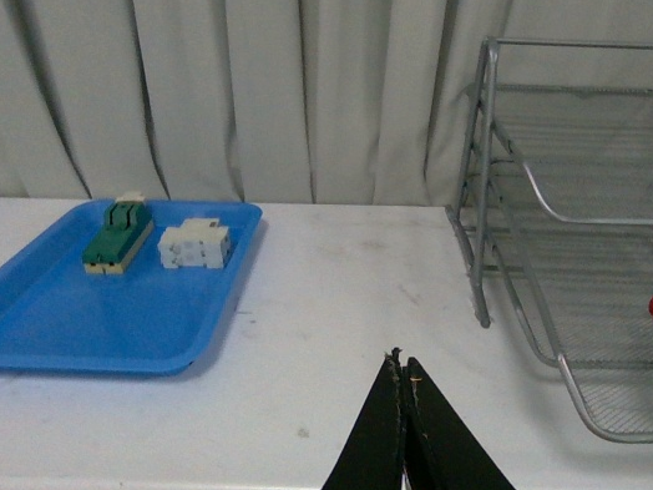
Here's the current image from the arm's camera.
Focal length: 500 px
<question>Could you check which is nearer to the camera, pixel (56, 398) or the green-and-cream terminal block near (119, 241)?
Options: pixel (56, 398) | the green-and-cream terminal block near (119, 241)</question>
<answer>pixel (56, 398)</answer>
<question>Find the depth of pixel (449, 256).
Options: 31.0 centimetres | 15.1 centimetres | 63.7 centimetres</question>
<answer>63.7 centimetres</answer>
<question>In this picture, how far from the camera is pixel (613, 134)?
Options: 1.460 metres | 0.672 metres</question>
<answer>0.672 metres</answer>
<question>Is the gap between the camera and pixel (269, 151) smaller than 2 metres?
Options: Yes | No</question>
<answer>Yes</answer>
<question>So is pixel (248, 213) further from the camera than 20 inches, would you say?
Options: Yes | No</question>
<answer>Yes</answer>
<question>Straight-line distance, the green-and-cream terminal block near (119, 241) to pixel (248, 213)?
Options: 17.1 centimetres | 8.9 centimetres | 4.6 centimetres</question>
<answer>17.1 centimetres</answer>
